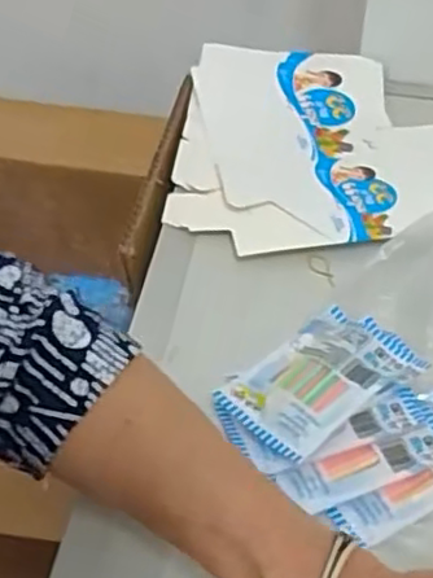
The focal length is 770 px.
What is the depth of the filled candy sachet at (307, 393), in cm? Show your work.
Edges: (253, 435), (392, 332)
Actual size ~ 10.0 cm
Apparent size = sqrt((392 - 253)**2 + (435 - 332)**2) = 173 px
Depth = focal length * actual size / apparent size = 770 * 10.0 / 173 = 44.5 cm
